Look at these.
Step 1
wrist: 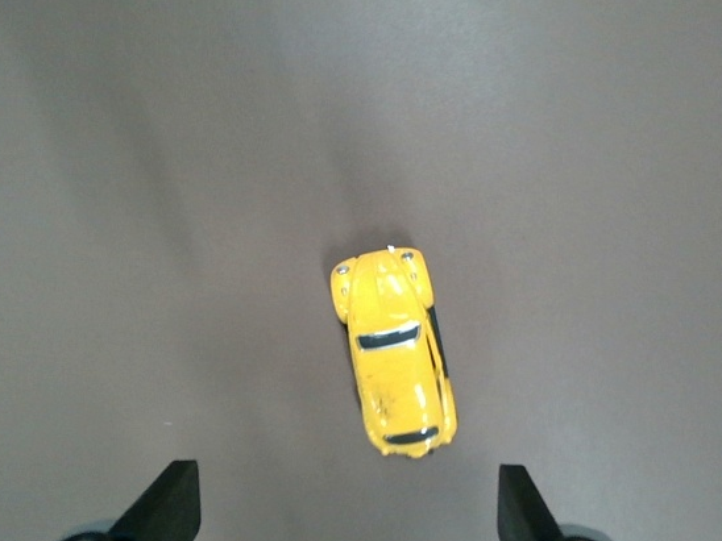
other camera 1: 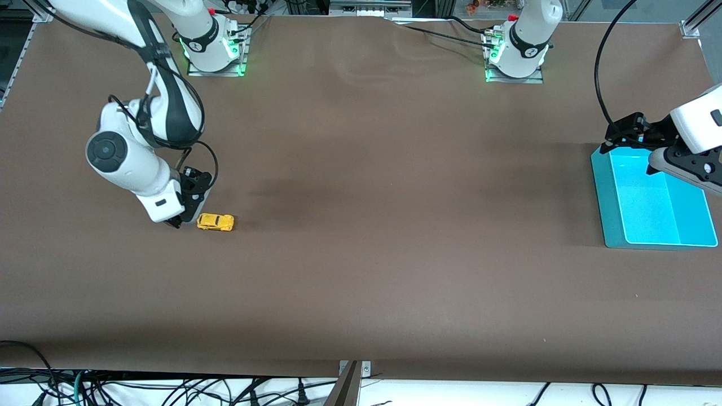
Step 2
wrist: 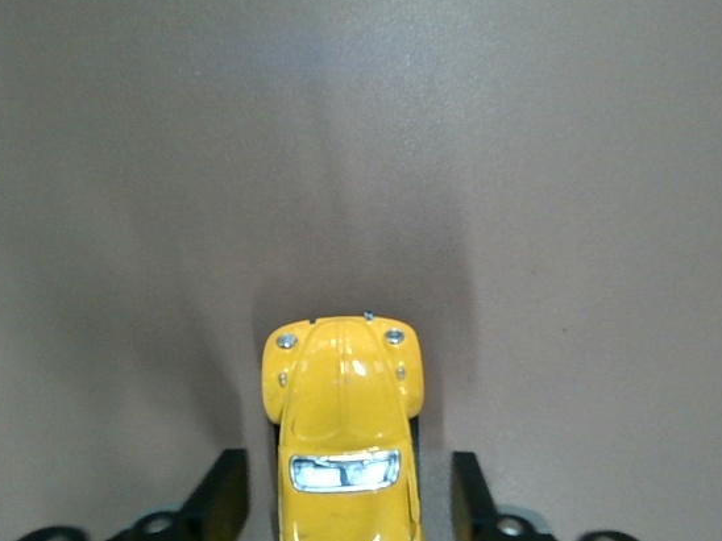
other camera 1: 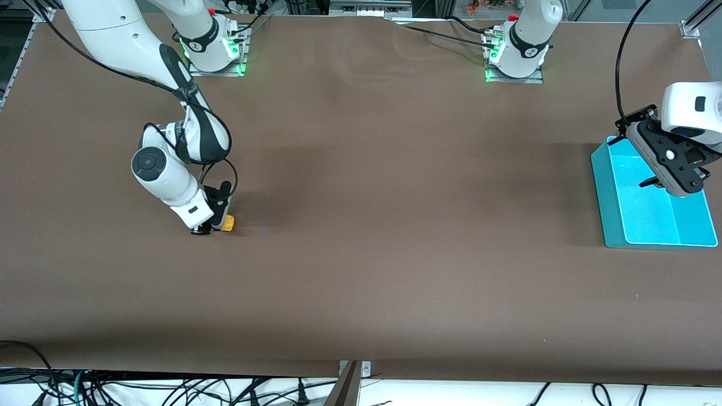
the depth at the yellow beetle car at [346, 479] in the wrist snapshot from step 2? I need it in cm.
13.4 centimetres
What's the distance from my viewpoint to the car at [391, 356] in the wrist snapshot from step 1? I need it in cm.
22.7 centimetres
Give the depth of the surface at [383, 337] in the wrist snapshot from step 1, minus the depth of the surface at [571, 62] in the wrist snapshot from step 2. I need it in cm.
6.8 centimetres
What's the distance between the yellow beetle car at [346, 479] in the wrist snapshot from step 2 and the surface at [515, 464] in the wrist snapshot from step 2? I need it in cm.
6.9 centimetres
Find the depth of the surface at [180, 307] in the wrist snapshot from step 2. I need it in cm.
16.3 centimetres
